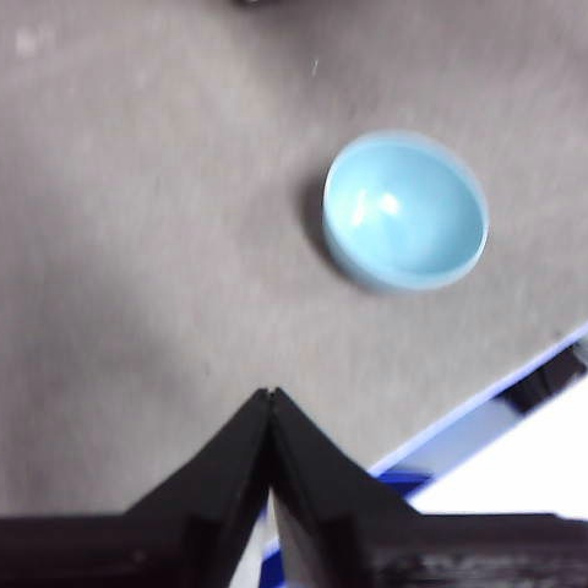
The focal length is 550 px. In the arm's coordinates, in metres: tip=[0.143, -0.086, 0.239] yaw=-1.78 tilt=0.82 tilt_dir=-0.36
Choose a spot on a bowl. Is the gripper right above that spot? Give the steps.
Bowl: at (404, 210)
Spot straight below the gripper: (210, 515)
Gap right in the picture: about 0.144 m
Gap up in the picture: about 0.226 m
Picture right, in the arm's axes = (cos(yaw), sin(yaw)) = (cos(-1.78), sin(-1.78)) = (-0.208, -0.978)
Picture up, in the arm's axes = (-sin(yaw), cos(yaw)) = (0.978, -0.208)
Move = gap right * picture right + gap up * picture up = 0.144 * (-0.208, -0.978) + 0.226 * (0.978, -0.208) = (0.191, -0.188) m
Target = tip + move = (0.143, -0.086) + (0.191, -0.188) = (0.334, -0.274) m
Distance to move = sqrt(0.191^2 + (-0.188)^2) = 0.268 m
Lined up (within 0.02 m)? 0.268 >= 0.02, so no
